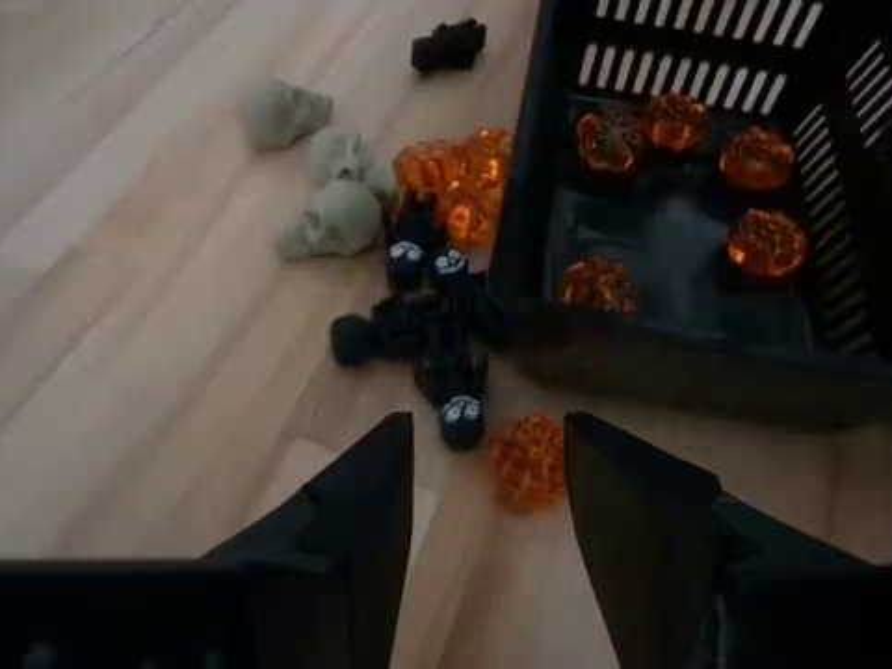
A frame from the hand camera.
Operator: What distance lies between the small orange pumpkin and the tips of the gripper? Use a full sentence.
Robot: The straight-line distance between the gripper tips and the small orange pumpkin is 4.7 centimeters.
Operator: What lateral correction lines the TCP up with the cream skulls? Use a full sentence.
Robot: Lining my fingers up with the cream skulls takes a sideways move of 4.9 centimeters left.
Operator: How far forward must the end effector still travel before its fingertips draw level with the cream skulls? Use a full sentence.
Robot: The cream skulls lie ahead of the gripper tips, along the gripper axis, by 9.0 centimeters.
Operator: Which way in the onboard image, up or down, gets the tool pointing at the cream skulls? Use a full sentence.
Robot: In the gripper's camera frame, the direction toward the cream skulls is up.
